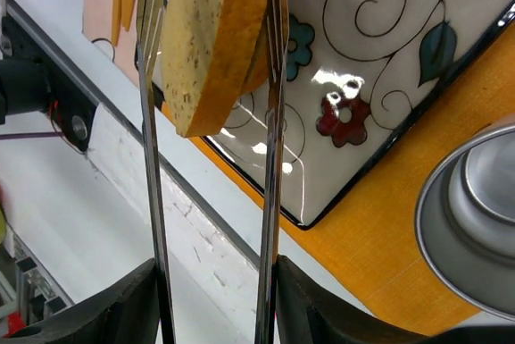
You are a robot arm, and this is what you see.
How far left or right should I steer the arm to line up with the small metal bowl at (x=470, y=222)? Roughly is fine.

Right by 130mm.

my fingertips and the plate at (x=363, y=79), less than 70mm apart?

Nope.

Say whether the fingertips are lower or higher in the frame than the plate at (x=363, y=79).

Lower.

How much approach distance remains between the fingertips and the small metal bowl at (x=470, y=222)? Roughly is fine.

Roughly 31mm.

